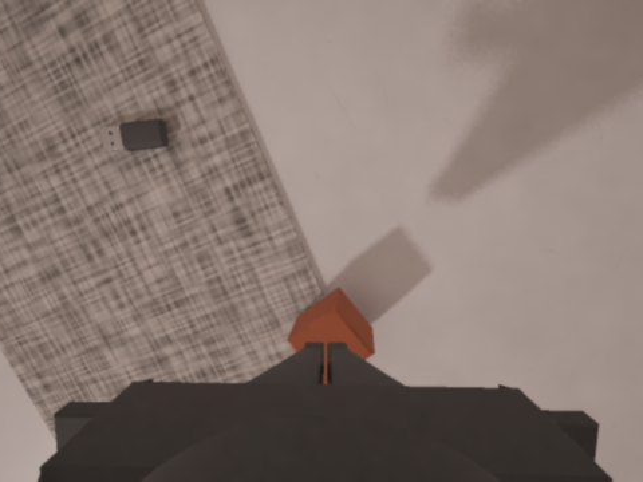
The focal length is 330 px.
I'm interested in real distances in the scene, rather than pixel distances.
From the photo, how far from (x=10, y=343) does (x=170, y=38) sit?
0.215 m

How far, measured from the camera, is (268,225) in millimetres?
182

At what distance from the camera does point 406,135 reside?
6.58 inches

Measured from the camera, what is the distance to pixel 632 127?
15.5cm

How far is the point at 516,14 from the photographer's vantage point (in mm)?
152

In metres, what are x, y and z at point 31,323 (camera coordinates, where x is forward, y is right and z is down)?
(0.212, -0.182, 0.052)

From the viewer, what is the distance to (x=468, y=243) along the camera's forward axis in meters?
0.174

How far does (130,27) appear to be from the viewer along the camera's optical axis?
16.9cm

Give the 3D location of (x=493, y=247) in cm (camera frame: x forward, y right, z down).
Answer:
(17.3, 9.0, 0.3)

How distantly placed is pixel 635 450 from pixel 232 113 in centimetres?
29.0

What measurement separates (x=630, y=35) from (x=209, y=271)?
0.234m

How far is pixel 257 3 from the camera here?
163 millimetres

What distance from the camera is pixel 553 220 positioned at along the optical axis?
167 mm

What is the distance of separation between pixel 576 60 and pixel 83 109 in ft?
0.812
